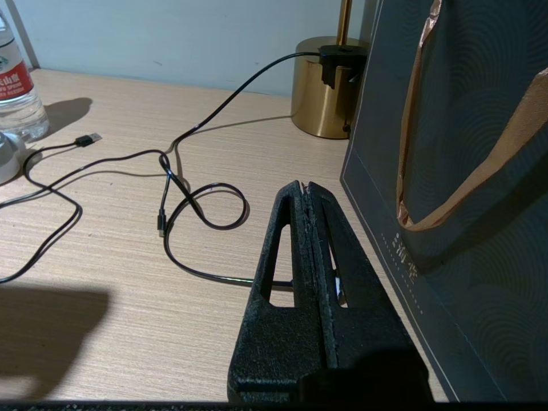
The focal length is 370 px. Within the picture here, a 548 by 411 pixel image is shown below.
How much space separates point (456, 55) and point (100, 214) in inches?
13.69

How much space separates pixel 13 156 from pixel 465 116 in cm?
45.5

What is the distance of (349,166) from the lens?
412mm

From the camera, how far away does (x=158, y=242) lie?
1.174ft

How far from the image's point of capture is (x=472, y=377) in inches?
9.29

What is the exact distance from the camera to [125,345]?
0.915 ft

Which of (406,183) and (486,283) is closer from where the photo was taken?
(486,283)

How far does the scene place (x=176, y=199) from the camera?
1.323 ft

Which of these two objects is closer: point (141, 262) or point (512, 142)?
point (512, 142)

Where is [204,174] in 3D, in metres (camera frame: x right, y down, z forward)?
(-0.083, -0.037, 0.438)

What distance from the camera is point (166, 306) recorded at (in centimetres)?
30.6

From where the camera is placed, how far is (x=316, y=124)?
1.640ft

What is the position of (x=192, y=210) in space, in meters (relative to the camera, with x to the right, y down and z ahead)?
(-0.087, 0.005, 0.392)

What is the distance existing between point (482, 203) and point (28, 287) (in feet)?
1.17

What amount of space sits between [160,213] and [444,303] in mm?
271

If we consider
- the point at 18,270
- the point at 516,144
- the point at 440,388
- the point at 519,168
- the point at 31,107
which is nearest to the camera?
the point at 516,144

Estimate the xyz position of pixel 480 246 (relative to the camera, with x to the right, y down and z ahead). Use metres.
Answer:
(0.125, 0.025, 0.220)

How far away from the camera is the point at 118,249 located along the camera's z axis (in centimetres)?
34.8

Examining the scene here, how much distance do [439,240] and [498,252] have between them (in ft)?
0.17

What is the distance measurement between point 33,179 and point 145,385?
0.950ft

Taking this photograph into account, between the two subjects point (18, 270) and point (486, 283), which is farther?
point (18, 270)

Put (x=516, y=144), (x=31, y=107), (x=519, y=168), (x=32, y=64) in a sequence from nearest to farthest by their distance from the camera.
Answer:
1. (x=516, y=144)
2. (x=519, y=168)
3. (x=31, y=107)
4. (x=32, y=64)

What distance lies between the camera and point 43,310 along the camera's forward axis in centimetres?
29.8
